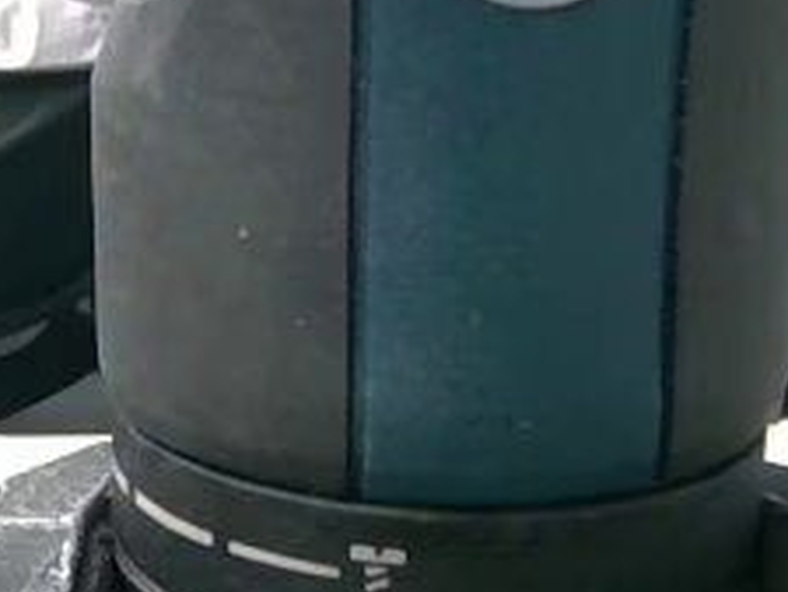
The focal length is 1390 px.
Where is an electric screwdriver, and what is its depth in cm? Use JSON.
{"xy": [450, 75], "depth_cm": 6.4}
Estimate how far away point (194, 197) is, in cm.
6.9
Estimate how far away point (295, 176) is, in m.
0.067
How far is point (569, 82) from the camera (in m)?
0.065
